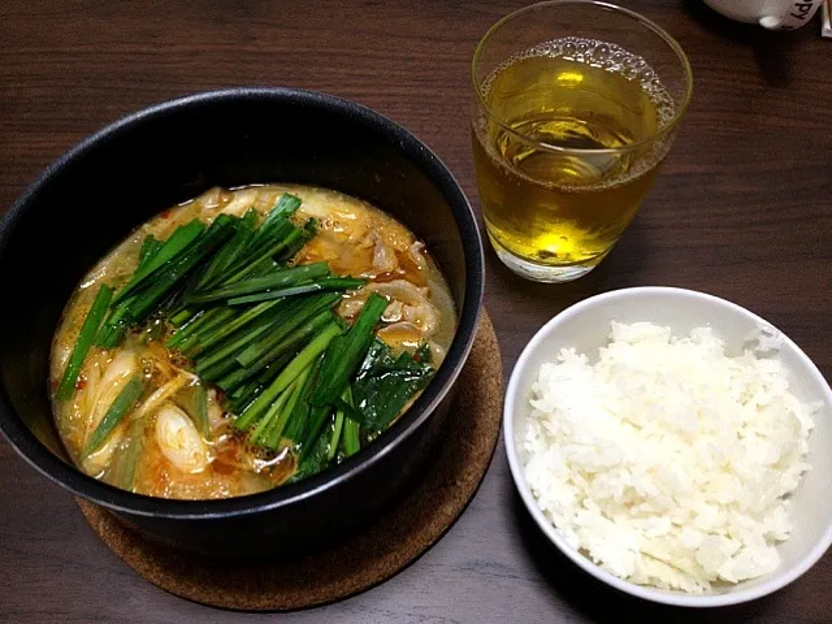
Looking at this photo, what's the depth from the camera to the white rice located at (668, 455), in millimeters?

518

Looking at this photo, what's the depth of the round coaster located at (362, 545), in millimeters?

518

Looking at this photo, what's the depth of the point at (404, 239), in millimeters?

581

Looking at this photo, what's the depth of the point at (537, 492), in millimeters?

514

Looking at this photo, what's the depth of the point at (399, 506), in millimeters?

527

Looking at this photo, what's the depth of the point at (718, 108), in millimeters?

678

